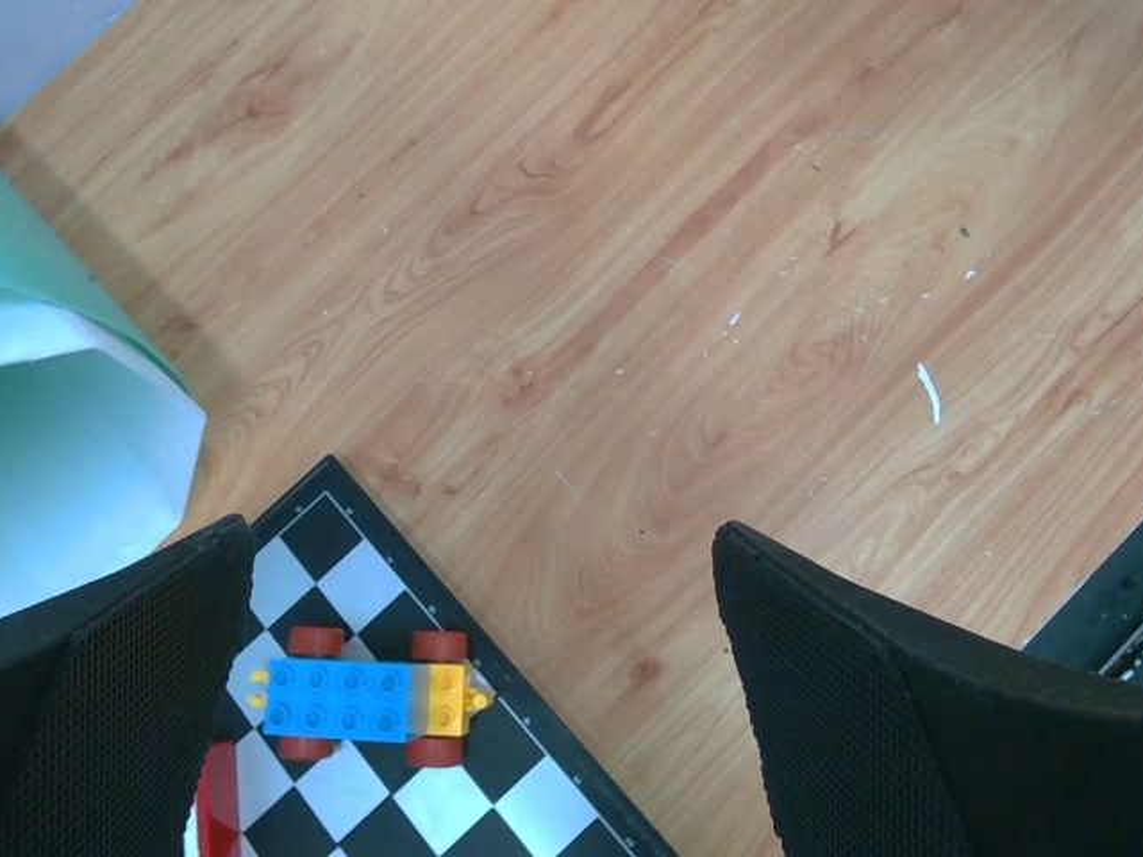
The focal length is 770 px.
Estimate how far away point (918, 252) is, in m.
0.420
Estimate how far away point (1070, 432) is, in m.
0.383
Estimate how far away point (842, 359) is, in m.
0.413
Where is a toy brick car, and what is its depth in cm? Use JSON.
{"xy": [329, 700], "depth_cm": 32.6}
